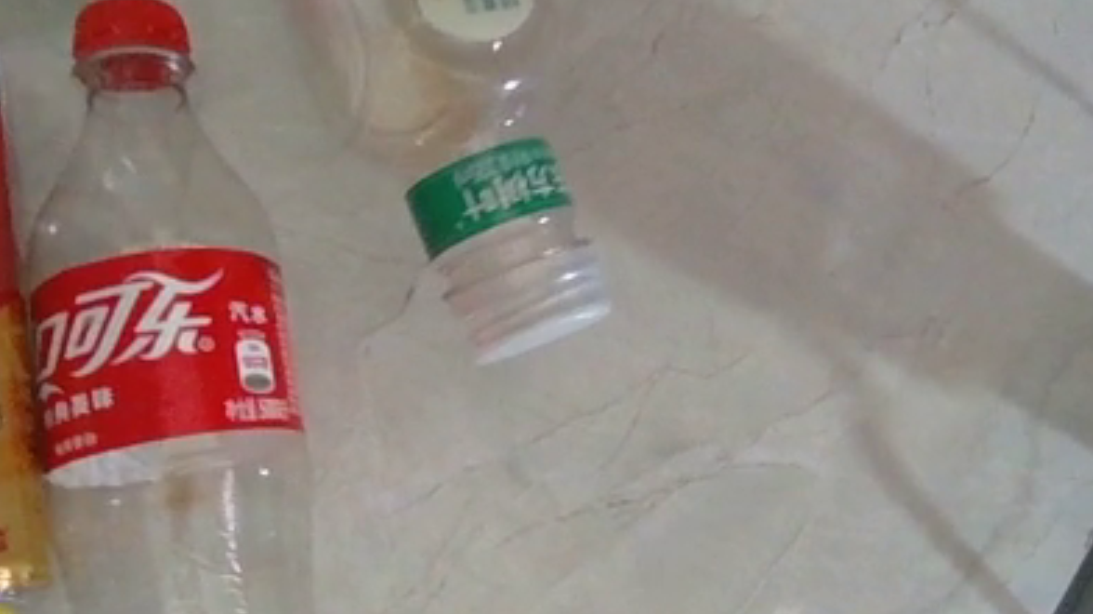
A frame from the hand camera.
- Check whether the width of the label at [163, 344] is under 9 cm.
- Yes
